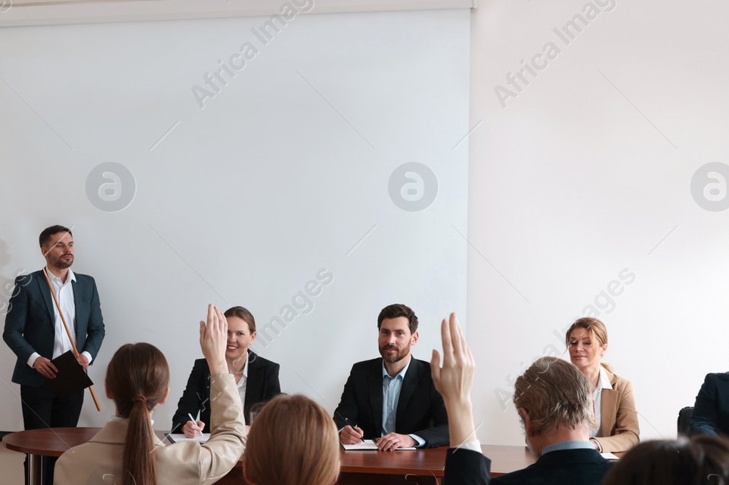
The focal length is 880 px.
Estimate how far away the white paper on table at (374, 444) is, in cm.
359.2
